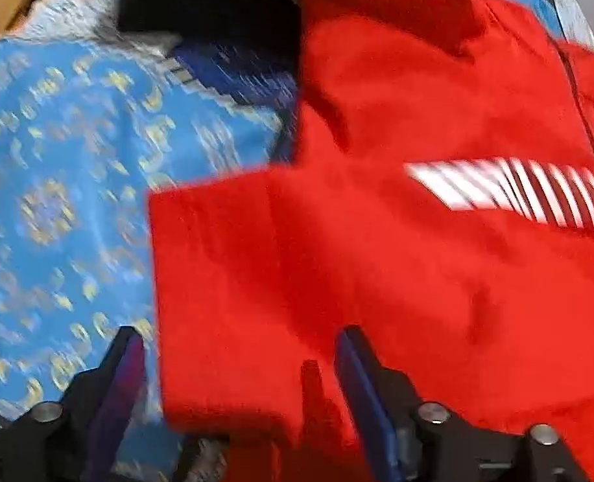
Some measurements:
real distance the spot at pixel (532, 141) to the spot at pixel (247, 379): 9.2 in.
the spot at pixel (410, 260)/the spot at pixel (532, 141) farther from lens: The spot at pixel (532, 141).
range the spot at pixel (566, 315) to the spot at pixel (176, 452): 7.6 in.
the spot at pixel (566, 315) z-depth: 6.4 in.
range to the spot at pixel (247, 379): 5.6 in.
